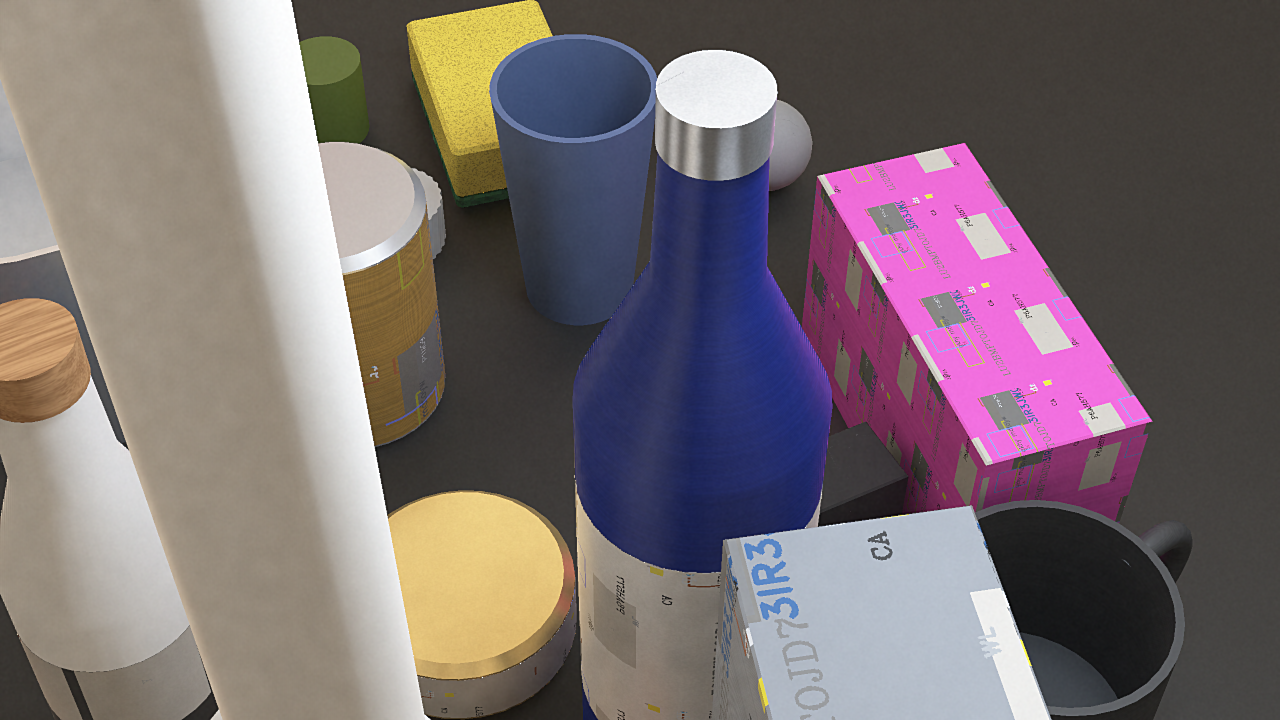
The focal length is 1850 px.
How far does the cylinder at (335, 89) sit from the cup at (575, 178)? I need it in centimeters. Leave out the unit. 17.8
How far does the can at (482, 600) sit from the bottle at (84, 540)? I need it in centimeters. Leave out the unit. 18.1
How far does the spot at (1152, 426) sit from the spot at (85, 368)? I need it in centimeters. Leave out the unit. 45.8
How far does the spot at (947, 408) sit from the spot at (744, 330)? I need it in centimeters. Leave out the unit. 18.6
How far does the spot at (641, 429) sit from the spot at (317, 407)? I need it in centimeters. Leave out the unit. 17.0
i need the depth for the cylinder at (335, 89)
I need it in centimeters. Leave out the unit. 86.3
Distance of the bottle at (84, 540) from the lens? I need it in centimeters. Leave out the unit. 52.9
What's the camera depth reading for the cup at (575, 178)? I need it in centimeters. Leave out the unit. 73.9
